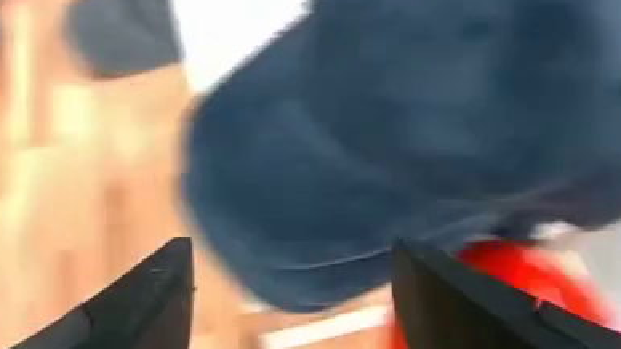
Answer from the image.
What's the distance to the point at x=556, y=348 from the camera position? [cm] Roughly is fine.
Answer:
around 7 centimeters
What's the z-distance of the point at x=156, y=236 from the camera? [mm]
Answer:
around 490 millimeters
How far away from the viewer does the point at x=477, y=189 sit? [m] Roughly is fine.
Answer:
around 0.22 meters
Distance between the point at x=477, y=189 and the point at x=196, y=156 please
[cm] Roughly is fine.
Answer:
around 14 centimeters
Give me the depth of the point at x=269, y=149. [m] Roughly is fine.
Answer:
around 0.25 meters
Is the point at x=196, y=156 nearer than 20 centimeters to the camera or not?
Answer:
nope
